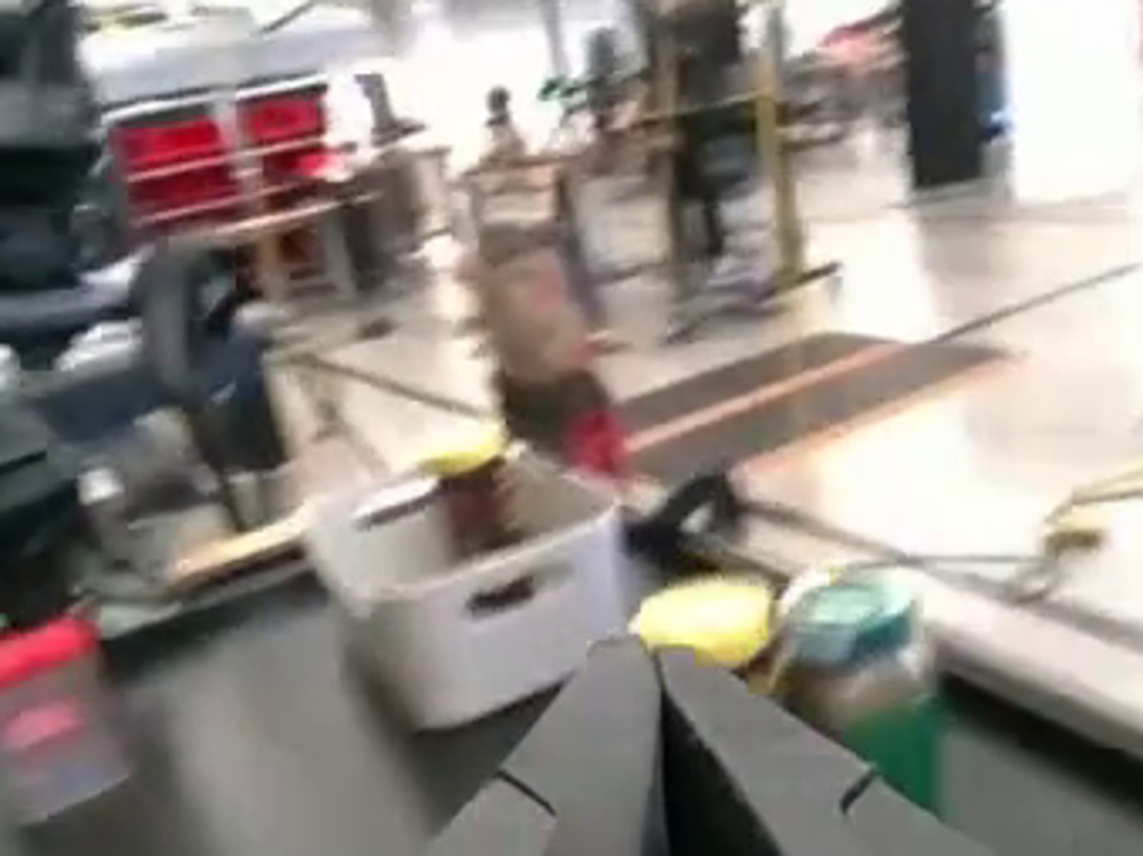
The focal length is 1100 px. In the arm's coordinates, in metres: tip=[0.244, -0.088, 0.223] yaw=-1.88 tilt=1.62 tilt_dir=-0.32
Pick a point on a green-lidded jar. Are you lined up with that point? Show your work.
Green-lidded jar: at (858, 672)
Going straight down, the gripper lands: below the picture
Error right in the picture ≈ 0.074 m
Error up in the picture ≈ 0.245 m
Picture right, in the arm's axes = (cos(yaw), sin(yaw)) = (cos(-1.88), sin(-1.88)) = (-0.304, -0.953)
Picture up, in the arm's axes = (-sin(yaw), cos(yaw)) = (0.953, -0.304)
Move = error right × picture right + error up × picture up = 0.074 × (-0.304, -0.953) + 0.245 × (0.953, -0.304) = (0.211, -0.145) m
Target = tip + move = (0.244, -0.088) + (0.211, -0.145) = (0.455, -0.233) m
Length of the move = √(0.211² + (-0.145)²) = 0.256 m
Lined up (within 0.02 m)? 0.256 ≥ 0.02, so no
